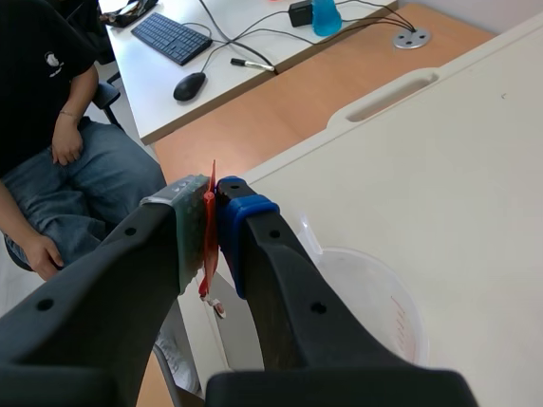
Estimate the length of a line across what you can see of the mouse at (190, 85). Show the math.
Real size ~ 9.7 cm
Endpoints: (176, 100), (203, 73)
Size in the image = sqrt((203 - 176)**2 + (100 - 73)**2) = 38 px
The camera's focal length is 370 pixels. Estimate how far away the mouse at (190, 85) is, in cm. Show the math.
Distance from the camera = focal length * real size / size in the image = 370 * 9.7 / 38 = 94.4 cm
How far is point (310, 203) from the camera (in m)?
0.330
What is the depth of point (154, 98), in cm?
94.1
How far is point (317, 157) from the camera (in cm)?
36.0
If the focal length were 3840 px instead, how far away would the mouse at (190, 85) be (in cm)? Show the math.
Distance from the camera = focal length * real size / size in the image = 3840 * 9.7 / 38 = 980.2 cm
